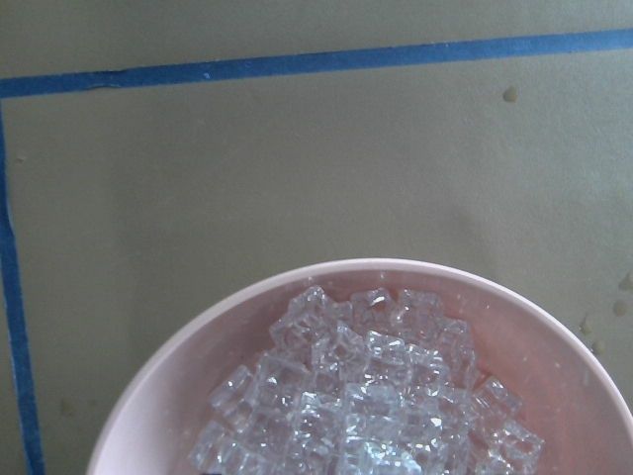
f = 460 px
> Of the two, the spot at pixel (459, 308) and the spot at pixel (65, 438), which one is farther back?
spot at pixel (65, 438)
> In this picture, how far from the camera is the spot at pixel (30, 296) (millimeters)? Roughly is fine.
249
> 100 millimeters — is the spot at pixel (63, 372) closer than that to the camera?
No
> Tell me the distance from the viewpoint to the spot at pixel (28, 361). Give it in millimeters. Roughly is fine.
251
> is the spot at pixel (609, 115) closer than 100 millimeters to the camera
No
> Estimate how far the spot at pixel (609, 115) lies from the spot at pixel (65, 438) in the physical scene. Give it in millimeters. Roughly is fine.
350
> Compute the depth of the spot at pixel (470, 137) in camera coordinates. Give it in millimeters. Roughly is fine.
248
